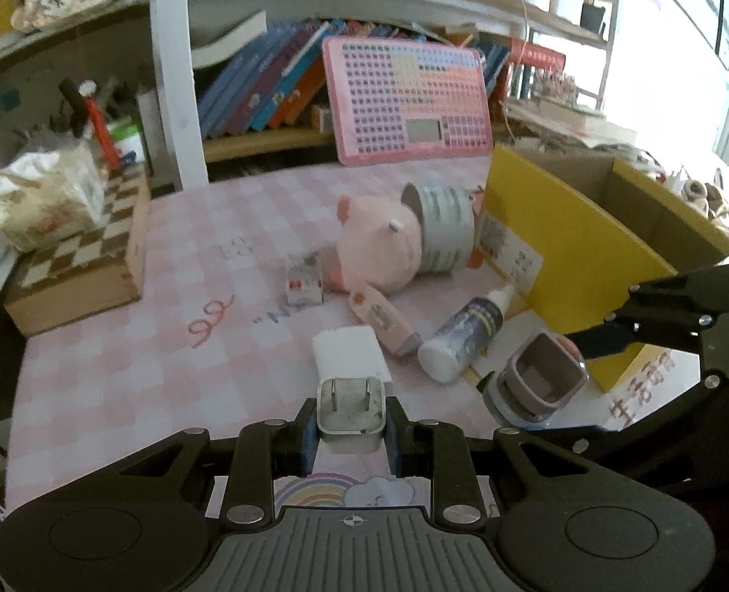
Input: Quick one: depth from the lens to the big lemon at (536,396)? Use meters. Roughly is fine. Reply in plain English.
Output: I'd need a view that shows the big lemon, and this one doesn't.
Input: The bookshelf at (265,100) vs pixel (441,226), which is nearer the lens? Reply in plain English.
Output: Of the bookshelf at (265,100) and pixel (441,226), the camera is closer to pixel (441,226).
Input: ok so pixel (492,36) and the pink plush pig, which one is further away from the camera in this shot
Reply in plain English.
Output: Comparing the pink plush pig and pixel (492,36), the more distant object is pixel (492,36).
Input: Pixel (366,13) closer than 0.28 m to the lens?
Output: nope
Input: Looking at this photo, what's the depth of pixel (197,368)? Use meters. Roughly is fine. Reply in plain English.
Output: Judging by eye, pixel (197,368) is 0.25 m from the camera.
